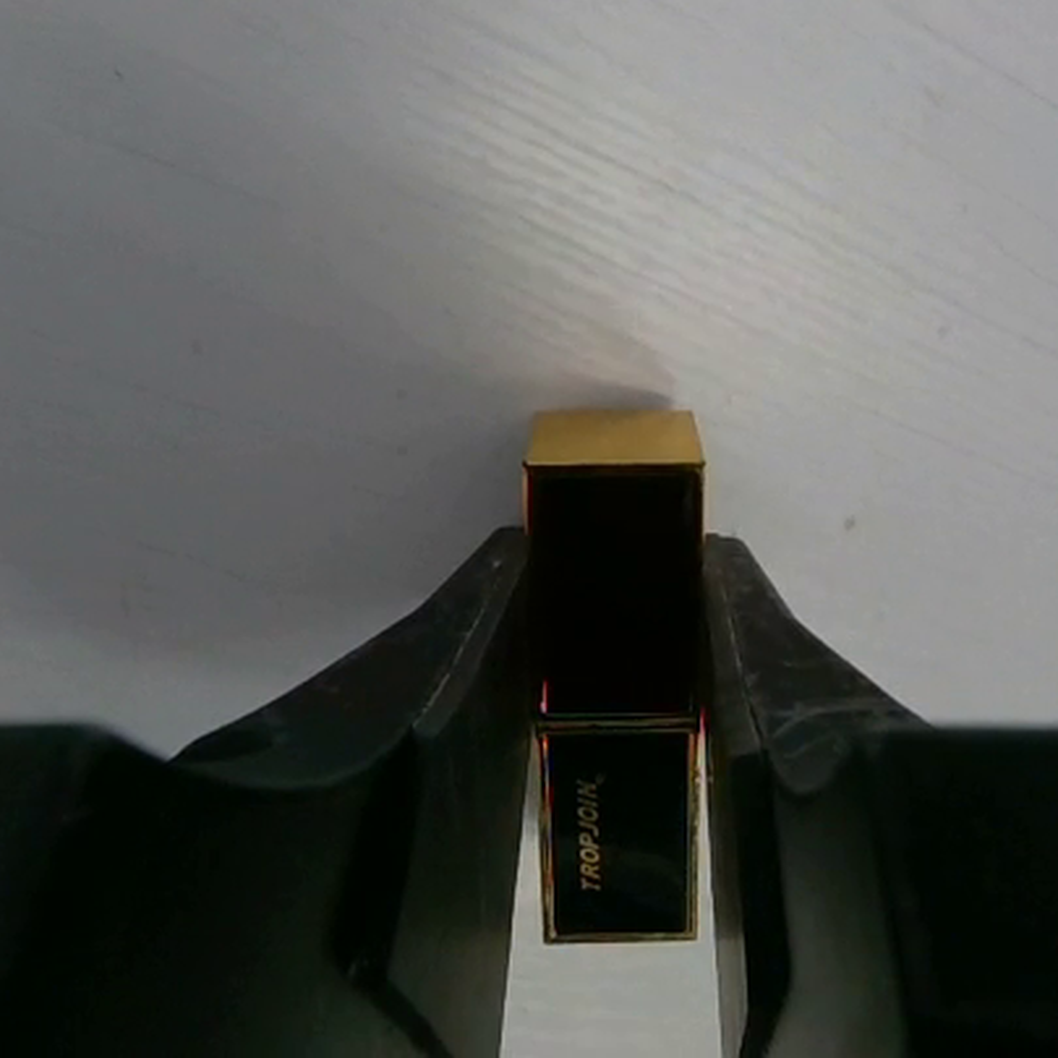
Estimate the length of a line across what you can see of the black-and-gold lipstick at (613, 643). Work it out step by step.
Actual size: about 7.5 cm
Opposite edges: (613, 414), (613, 939)
Apparent size = 939 - 414 = 525 px
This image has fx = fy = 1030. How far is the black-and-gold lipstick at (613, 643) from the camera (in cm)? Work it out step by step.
Distance from the camera = focal length * actual size / apparent size = 1030 * 7.5 / 525 = 14.7 cm
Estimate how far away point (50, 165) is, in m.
0.118
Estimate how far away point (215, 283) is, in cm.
12.8
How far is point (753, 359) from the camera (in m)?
0.152
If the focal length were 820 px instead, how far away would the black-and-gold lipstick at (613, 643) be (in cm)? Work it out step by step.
Distance from the camera = focal length * actual size / apparent size = 820 * 7.5 / 525 = 11.7 cm
